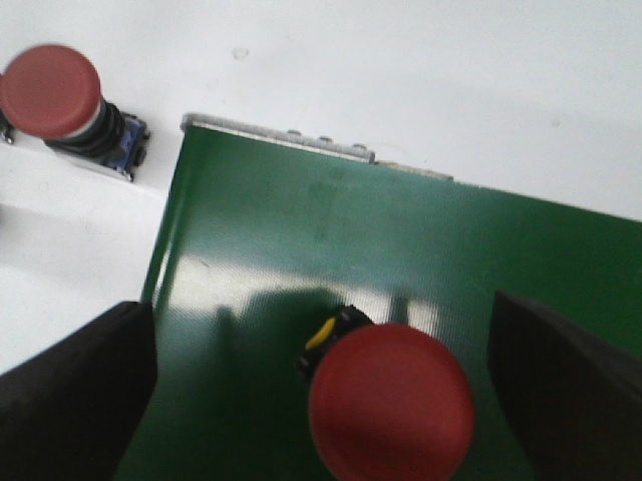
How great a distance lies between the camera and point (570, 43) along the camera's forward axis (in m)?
0.290

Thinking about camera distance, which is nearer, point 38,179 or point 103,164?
point 103,164

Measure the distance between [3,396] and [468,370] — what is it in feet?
0.528

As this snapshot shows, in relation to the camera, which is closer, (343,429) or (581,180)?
(343,429)

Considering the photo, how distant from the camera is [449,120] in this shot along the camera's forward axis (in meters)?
0.280

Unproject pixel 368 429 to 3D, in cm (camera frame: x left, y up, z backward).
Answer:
(-1.0, -4.4, -10.4)

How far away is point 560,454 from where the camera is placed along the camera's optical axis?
8.1cm

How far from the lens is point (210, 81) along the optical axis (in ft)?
0.917

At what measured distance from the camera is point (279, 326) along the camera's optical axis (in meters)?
0.189

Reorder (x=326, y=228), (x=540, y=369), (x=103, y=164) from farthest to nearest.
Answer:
(x=103, y=164) > (x=326, y=228) > (x=540, y=369)

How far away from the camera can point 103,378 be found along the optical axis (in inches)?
3.22

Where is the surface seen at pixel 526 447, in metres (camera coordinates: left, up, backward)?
(-0.037, -0.042, -0.091)

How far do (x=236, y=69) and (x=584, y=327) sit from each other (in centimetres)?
21.6

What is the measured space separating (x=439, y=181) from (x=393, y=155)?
0.079 m

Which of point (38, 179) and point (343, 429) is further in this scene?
point (38, 179)

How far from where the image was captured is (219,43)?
284 millimetres

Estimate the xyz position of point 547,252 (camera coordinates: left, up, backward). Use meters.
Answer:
(-0.089, -0.013, -0.196)

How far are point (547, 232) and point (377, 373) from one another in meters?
0.122

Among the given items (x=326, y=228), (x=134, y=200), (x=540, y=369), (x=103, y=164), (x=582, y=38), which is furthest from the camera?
(x=582, y=38)

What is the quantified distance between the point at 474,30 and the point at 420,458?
0.837 ft

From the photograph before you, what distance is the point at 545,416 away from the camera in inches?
3.36

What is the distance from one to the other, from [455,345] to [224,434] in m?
0.093

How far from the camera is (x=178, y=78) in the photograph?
0.916 ft
